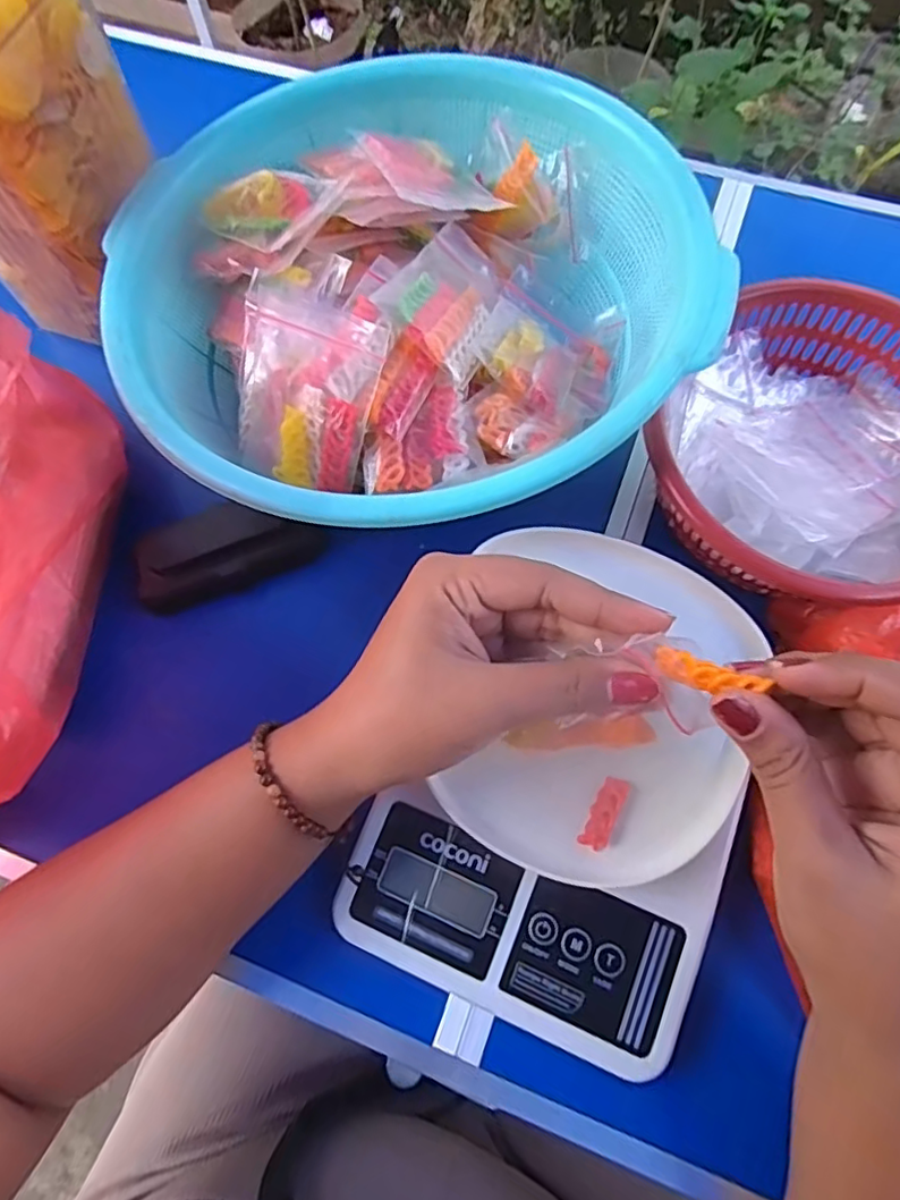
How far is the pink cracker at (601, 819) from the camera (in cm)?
28.9
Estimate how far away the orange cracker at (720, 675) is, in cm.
22.2
